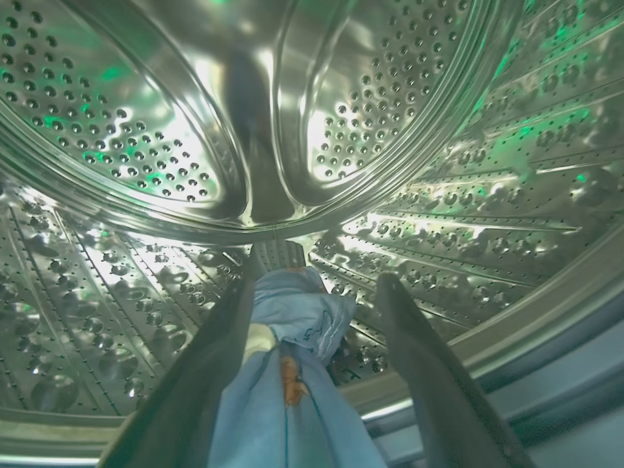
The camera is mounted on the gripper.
<question>How much is the distance from the perforated steel drum at (103, 130) to the point at (353, 41)?</question>
<answer>25.8 cm</answer>
<question>How much is the distance from the point at (274, 192) to the point at (104, 153)?</question>
<answer>17.9 cm</answer>
<question>How much is the distance from the point at (339, 109) to the point at (342, 83)?</question>
<answer>2.7 cm</answer>
